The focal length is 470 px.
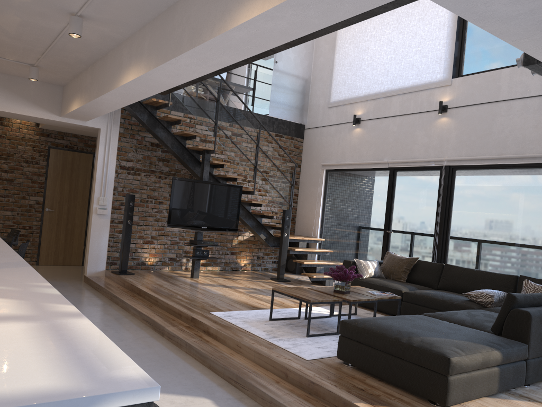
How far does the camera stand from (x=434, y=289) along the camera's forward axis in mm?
6117

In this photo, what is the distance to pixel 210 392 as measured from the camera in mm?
3406

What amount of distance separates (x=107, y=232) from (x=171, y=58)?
4395 millimetres

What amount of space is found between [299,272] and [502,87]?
4.73 m

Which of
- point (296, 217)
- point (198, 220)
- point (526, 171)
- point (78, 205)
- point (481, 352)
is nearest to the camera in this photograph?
point (481, 352)

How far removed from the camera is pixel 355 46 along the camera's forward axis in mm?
8410

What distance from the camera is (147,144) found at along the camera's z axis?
7581 mm

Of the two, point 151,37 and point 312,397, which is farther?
point 151,37

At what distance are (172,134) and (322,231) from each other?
10.9ft

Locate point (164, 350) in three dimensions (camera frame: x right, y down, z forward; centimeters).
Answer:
(-97, 127, 426)

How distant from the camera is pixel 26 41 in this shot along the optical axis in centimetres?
490

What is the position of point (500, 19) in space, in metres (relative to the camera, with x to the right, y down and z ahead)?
(0.98, -0.81, 2.00)

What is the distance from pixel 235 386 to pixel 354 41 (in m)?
6.80

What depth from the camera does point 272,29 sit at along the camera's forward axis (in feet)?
9.13

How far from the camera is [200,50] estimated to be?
10.8ft

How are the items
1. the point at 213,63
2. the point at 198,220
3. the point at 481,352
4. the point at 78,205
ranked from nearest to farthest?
the point at 481,352
the point at 213,63
the point at 198,220
the point at 78,205

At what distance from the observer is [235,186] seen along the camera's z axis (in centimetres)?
745

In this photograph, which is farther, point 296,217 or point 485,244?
point 296,217

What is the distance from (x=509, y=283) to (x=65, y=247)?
7.24 metres

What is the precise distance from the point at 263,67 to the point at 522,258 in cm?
553

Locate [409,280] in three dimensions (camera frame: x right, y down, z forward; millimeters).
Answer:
(1897, 956, 6431)

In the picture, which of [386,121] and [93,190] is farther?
[386,121]

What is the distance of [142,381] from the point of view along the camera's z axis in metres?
1.13
